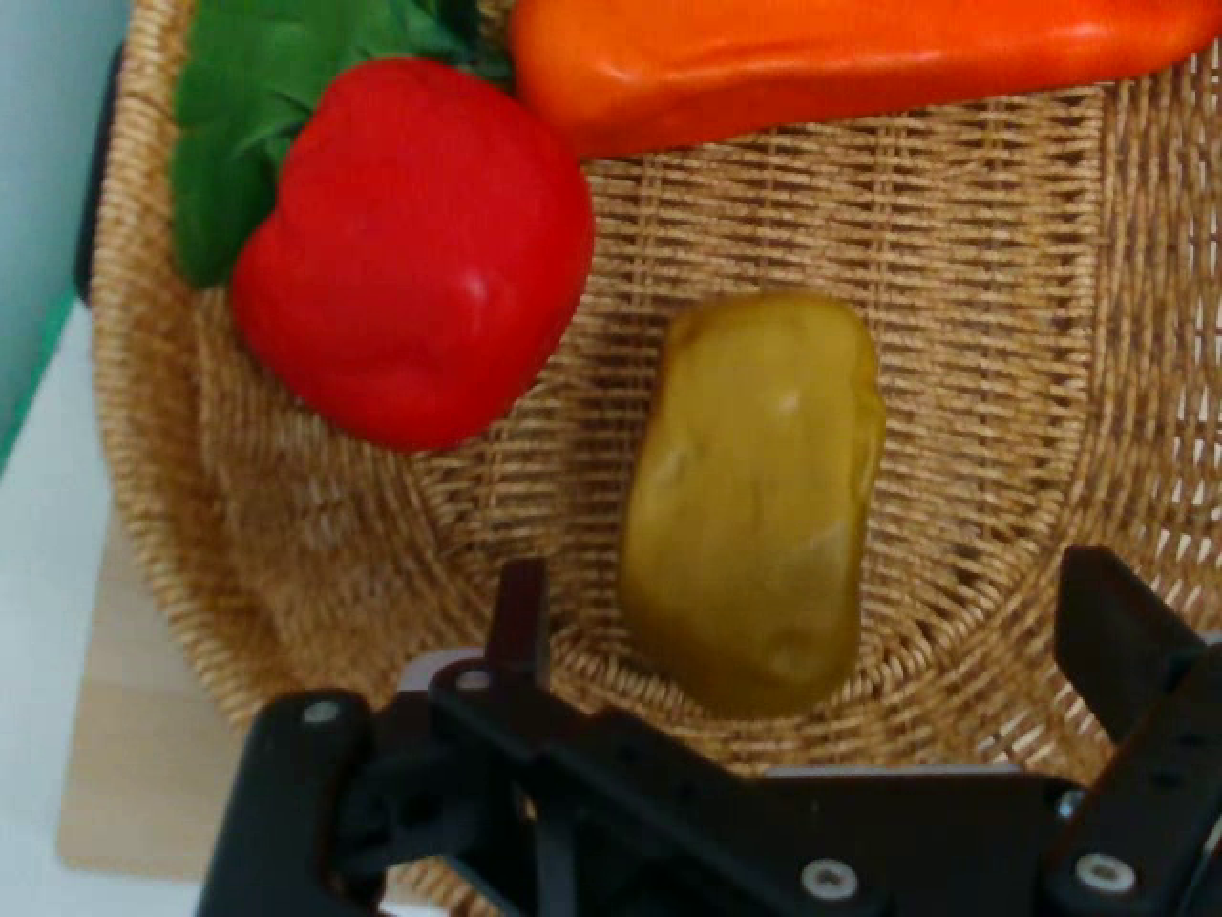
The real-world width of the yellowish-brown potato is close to 4.8 centimetres.
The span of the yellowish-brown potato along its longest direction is 9.2 centimetres.
